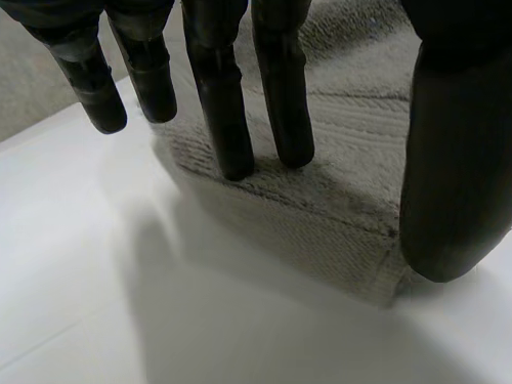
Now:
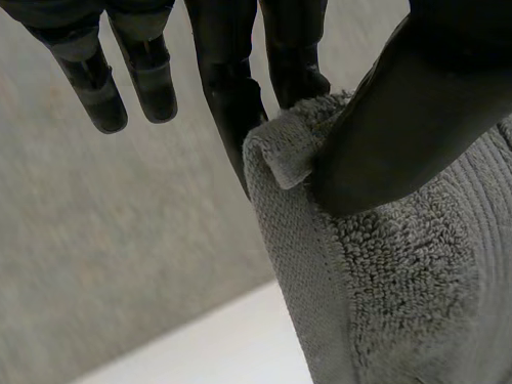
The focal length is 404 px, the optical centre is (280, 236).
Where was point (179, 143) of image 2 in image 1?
out of view
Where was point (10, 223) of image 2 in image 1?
out of view
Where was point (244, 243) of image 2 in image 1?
out of view
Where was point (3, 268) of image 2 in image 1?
out of view
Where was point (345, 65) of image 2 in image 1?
out of view
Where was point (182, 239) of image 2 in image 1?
out of view
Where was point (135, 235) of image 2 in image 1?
out of view
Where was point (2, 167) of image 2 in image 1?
out of view
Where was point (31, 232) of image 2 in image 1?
out of view
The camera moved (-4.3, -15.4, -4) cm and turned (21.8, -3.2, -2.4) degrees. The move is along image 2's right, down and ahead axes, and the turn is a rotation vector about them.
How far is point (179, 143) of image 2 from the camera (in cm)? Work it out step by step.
In image 1: out of view, so can't triangulate
Depth ≈ 66.7 cm
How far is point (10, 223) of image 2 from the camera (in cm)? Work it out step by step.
In image 1: out of view, so can't triangulate
Depth ≈ 58.5 cm
